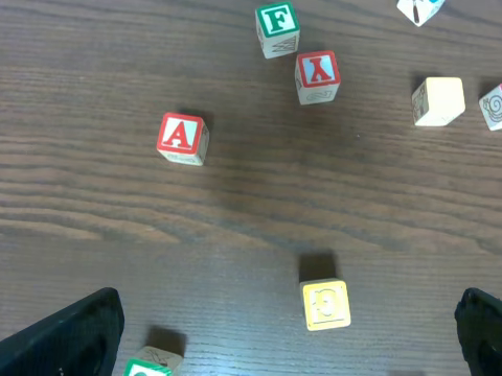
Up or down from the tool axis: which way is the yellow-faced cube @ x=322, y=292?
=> down
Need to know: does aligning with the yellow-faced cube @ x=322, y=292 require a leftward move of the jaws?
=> No
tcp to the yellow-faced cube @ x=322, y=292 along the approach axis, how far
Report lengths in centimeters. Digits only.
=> 10.8
